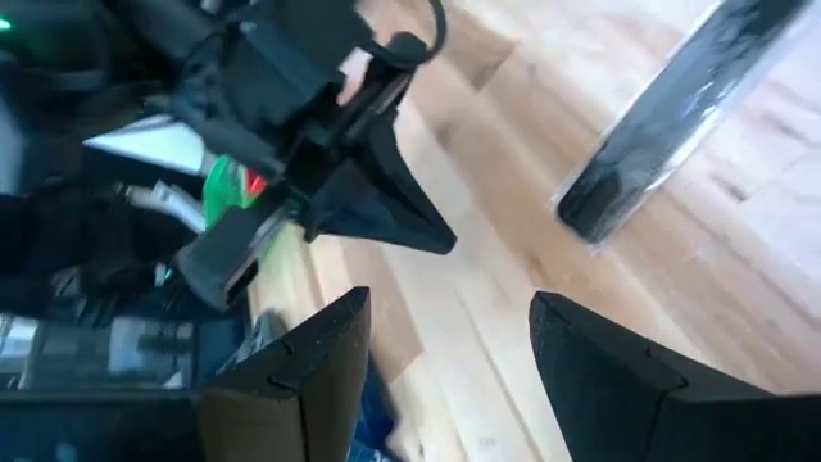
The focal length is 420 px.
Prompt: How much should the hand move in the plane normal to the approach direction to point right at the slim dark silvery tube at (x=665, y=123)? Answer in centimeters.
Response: The gripper should go 10.5 centimeters to the right and 3.6 centimeters up.

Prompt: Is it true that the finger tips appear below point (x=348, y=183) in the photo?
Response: Yes.

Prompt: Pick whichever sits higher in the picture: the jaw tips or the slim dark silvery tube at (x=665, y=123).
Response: In the picture, the slim dark silvery tube at (x=665, y=123) appears higher than the jaw tips.

